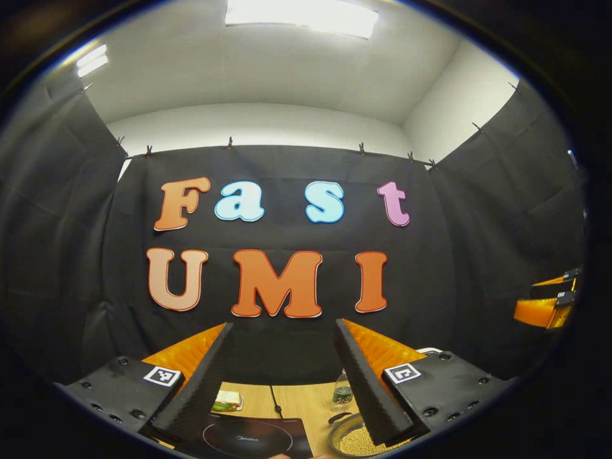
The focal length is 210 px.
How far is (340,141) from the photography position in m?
2.221

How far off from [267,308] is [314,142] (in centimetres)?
208.7

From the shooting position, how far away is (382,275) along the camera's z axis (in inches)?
33.59

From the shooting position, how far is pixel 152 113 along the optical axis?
6.386ft

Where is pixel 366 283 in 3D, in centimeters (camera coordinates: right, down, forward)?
(26.7, 25.9, 82.5)

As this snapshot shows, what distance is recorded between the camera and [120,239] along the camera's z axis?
0.712 meters

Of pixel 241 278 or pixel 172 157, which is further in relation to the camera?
pixel 172 157

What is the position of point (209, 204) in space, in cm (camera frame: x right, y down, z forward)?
(-48.1, -14.3, 93.4)

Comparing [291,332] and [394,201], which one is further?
[394,201]

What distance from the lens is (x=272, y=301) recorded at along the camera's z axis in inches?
29.37

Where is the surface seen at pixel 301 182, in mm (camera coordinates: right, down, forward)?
(-22, -296, 1096)

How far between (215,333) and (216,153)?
1.376 m

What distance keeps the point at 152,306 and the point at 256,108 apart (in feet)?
8.884

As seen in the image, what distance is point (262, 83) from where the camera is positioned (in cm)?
196.4

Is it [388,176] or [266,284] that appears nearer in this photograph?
[266,284]

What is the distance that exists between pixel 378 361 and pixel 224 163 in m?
1.309

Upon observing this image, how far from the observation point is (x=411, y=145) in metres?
2.480

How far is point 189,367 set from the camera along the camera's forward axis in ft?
0.221

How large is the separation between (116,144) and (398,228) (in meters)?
2.057

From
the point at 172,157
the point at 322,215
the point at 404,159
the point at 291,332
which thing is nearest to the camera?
the point at 291,332

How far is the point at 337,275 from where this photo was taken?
0.829 metres

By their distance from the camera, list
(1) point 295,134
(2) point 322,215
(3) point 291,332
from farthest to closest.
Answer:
(1) point 295,134
(2) point 322,215
(3) point 291,332

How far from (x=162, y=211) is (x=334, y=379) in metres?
1.227
